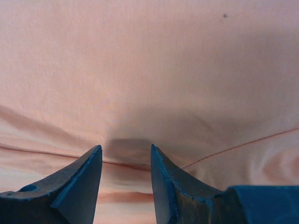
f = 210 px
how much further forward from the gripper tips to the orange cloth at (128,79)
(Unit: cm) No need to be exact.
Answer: 4 centimetres
